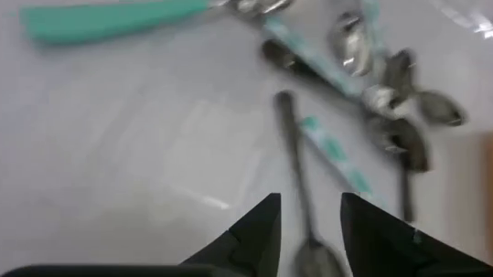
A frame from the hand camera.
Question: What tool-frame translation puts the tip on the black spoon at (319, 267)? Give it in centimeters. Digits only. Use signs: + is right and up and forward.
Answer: 1.5, -8.8, 6.5

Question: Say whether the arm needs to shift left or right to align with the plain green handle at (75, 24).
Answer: left

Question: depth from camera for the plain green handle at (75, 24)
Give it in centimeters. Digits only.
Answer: 17.0

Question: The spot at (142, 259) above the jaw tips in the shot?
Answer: no

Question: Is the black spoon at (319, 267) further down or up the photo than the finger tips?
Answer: down

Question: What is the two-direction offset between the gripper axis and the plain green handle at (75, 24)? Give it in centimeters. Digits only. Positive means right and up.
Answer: -13.1, 6.6

